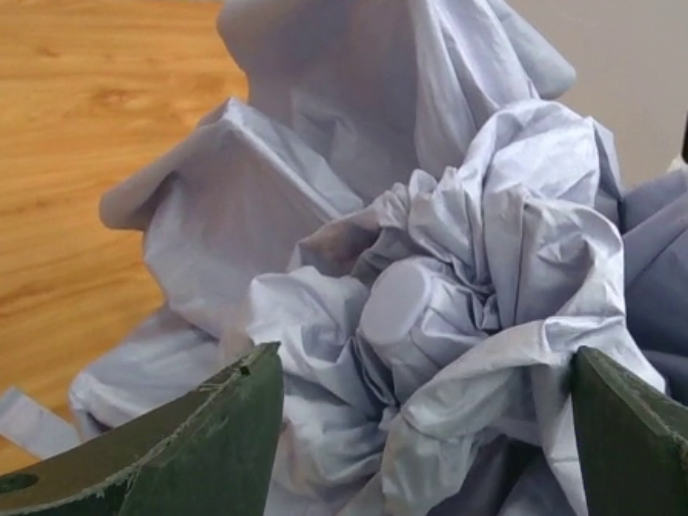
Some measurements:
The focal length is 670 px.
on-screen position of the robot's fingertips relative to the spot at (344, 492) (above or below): Above.
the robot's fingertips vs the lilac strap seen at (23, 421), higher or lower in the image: Higher.
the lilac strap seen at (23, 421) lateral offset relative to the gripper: 0.27 meters to the left.
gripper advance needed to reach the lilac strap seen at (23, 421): 0.12 meters.
